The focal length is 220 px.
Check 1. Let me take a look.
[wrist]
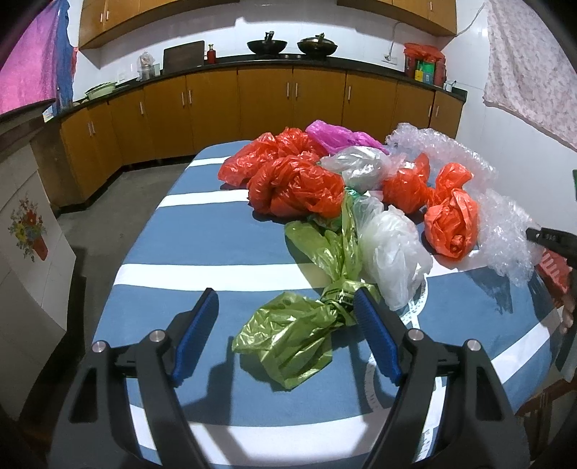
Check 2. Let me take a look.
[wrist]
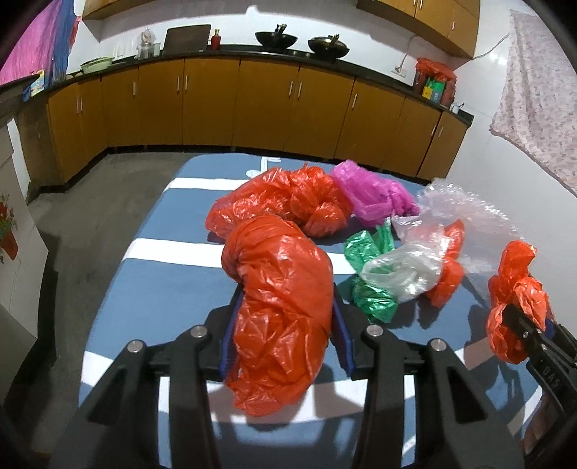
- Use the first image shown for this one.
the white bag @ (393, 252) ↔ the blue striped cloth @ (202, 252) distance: 16.3 centimetres
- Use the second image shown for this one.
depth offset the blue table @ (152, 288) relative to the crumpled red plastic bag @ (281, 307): 8.0 centimetres
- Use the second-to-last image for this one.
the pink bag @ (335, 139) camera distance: 27.5 centimetres
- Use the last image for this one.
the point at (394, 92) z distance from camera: 118.8 centimetres
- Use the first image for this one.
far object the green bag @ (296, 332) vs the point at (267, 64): the point at (267, 64)
